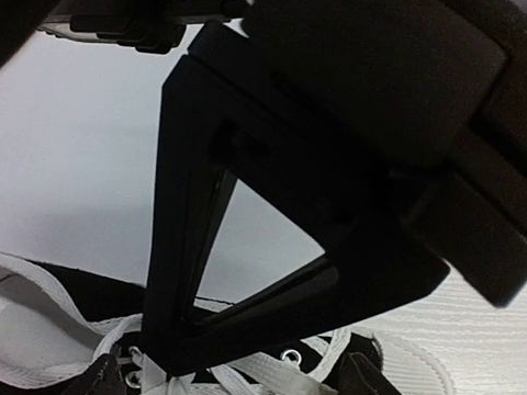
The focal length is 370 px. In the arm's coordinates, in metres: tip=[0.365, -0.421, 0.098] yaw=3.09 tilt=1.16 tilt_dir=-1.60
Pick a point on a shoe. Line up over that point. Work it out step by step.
Shoe: at (26, 325)
Where the gripper would land: (233, 374)
Error right in the image: about -0.107 m
Error up in the image: about 0.029 m
Image right, in the arm's axes = (cos(yaw), sin(yaw)) = (cos(3.09), sin(3.09)) = (-0.999, 0.052)
Image up, in the arm's axes = (-sin(yaw), cos(yaw)) = (-0.052, -0.999)
Move = error right * image right + error up * image up = -0.107 * (-0.999, 0.052) + 0.029 * (-0.052, -0.999) = (0.105, -0.035) m
New position = tip + move = (0.365, -0.421) + (0.105, -0.035) = (0.470, -0.456) m
Length of the move = sqrt(0.105^2 + (-0.035)^2) = 0.111 m
Already lined up (within 0.02 m)? 0.111 >= 0.02, so no
